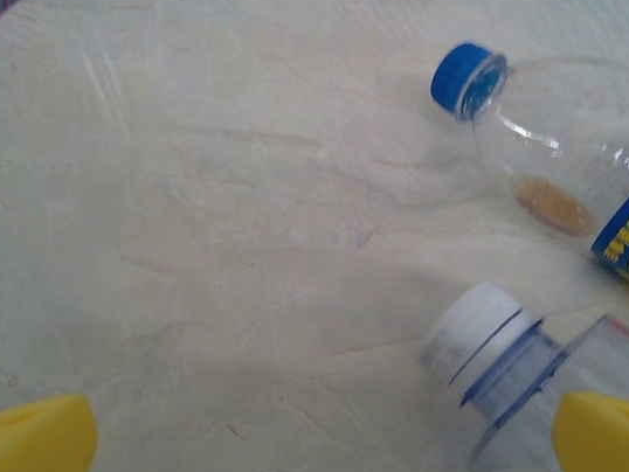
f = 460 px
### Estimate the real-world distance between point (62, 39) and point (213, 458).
0.277 metres

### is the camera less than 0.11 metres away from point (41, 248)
no

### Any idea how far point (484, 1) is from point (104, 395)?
0.334 metres

